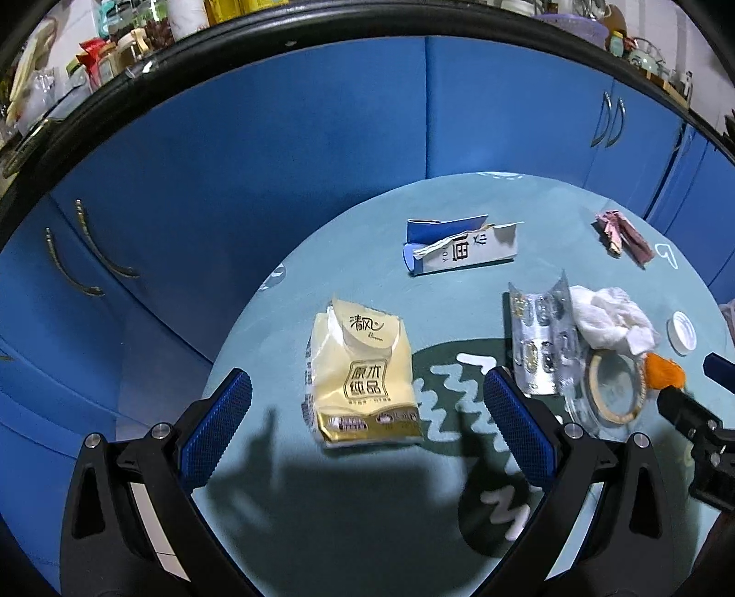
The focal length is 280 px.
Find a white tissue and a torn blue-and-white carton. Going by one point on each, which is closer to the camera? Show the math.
White tissue: at (608, 320), depth ≈ 12.5 cm
Torn blue-and-white carton: at (435, 245), depth ≈ 18.2 cm
Comparison: 12.5 < 18.2
Answer: white tissue
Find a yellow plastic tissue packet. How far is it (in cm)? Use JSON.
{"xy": [358, 401], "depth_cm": 12.9}
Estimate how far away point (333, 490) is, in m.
0.123
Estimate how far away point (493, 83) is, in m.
0.213
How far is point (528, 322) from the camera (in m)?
0.160
